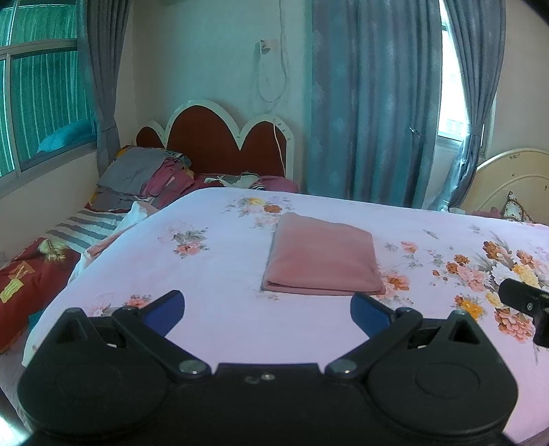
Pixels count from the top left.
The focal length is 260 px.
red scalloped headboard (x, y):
(220, 137)
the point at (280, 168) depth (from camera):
69.3 inches.
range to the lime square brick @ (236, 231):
No lime square brick in view.
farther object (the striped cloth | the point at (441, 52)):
The striped cloth.
